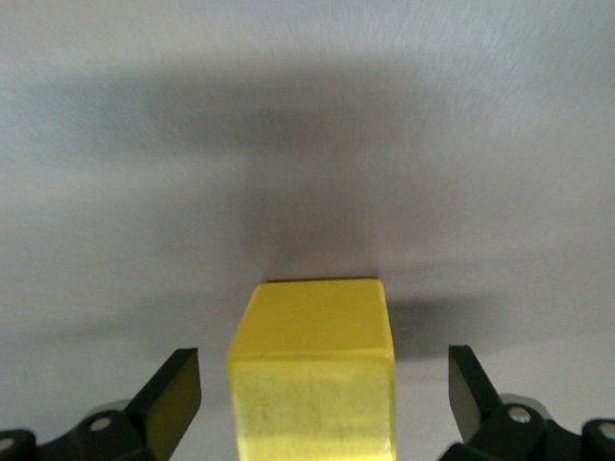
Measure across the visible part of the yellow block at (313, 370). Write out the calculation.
True size ~ 4.7 cm
Edges: (228, 372), (393, 369)
Size in pixels = sqrt((393 - 228)**2 + (372 - 369)**2) = 165 px
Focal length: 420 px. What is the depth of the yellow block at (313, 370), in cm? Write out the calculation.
Depth = focal length * true size / size in pixels = 420 * 4.7 / 165 = 12.0 cm
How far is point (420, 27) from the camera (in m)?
0.142
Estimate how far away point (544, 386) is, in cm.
18.0
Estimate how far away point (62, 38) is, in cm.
14.3
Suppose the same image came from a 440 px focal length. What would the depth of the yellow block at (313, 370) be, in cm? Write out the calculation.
Depth = focal length * true size / size in pixels = 440 * 4.7 / 165 = 12.5 cm
